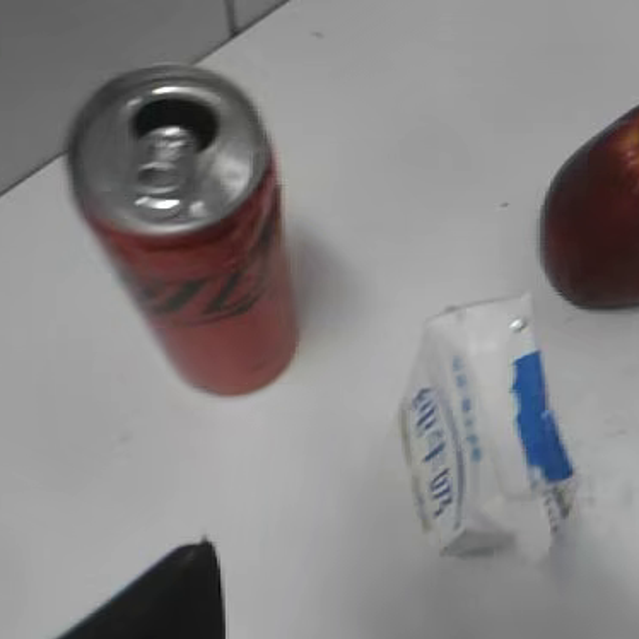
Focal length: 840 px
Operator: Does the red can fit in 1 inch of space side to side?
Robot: no
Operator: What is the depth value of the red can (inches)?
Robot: around 8 inches
